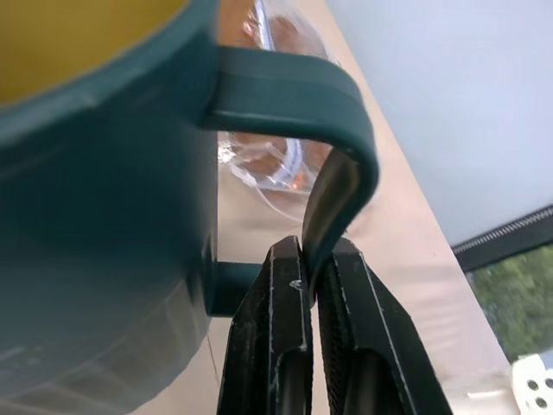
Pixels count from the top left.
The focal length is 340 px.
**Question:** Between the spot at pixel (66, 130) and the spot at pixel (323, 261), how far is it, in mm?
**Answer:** About 55 mm, straight-line.

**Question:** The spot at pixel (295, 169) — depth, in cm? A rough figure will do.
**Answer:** Looks like 27 cm.

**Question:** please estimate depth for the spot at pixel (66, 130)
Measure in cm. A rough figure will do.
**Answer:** The spot at pixel (66, 130) sits about 4 cm away.

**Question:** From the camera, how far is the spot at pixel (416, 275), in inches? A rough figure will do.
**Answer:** The spot at pixel (416, 275) sits about 15 in away.

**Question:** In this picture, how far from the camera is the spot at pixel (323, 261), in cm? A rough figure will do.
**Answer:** Roughly 8 cm.

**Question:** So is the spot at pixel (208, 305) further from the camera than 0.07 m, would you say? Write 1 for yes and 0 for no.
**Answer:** 1

